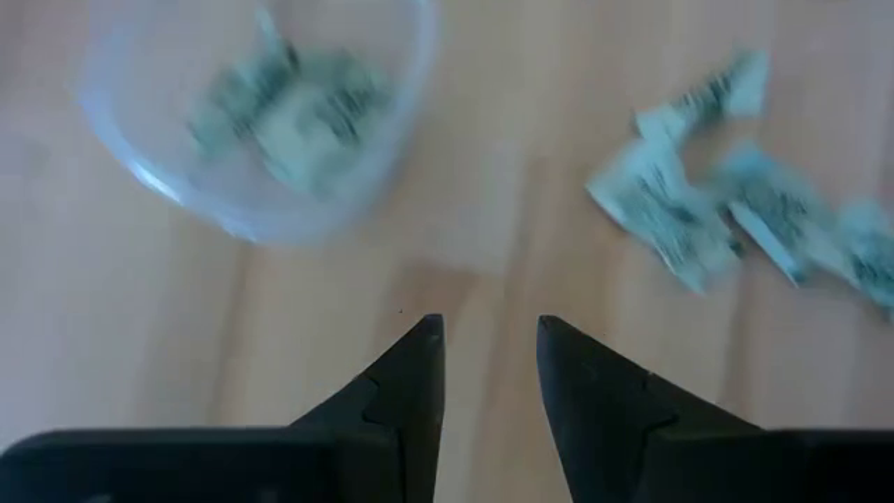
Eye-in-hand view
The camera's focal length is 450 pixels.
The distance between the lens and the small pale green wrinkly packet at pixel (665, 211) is 16.3cm.
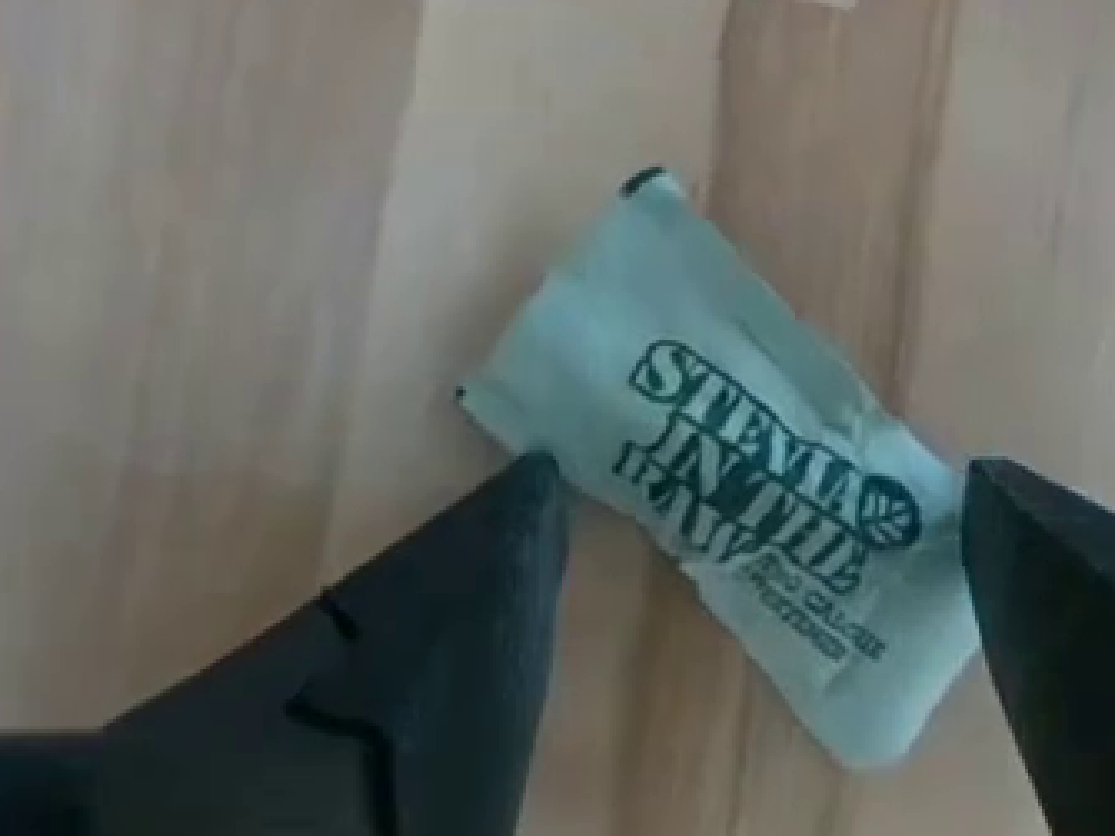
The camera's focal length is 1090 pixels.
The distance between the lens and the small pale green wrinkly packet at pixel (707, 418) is 10.7cm.
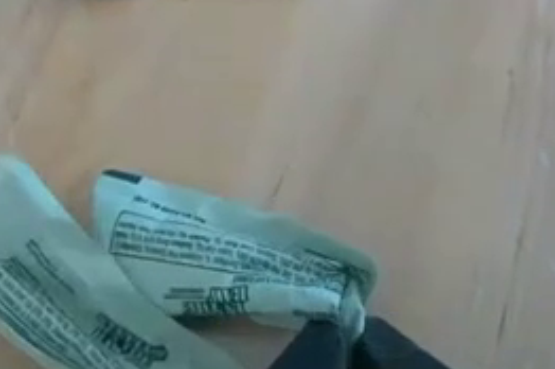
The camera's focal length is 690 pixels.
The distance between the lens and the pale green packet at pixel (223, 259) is 11.4cm.
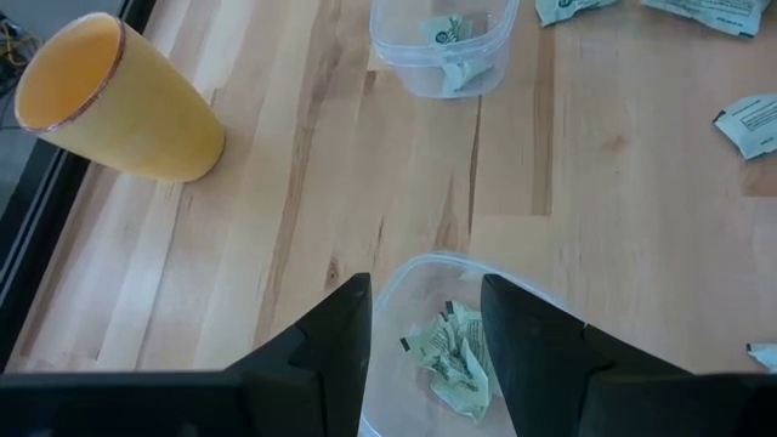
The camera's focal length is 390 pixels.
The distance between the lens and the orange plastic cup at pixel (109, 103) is 22.1cm.
